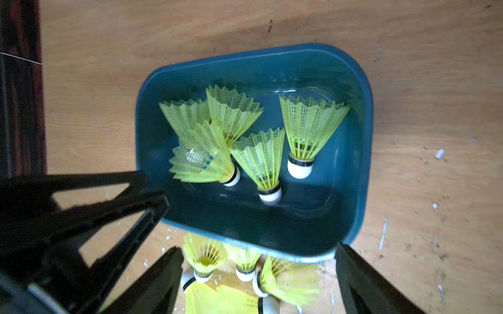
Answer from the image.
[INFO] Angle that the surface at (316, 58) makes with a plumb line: 9°
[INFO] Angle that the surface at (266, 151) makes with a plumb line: 54°
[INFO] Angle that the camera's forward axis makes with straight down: 23°
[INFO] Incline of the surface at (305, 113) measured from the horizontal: 36°
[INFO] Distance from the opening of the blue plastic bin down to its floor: 6 cm
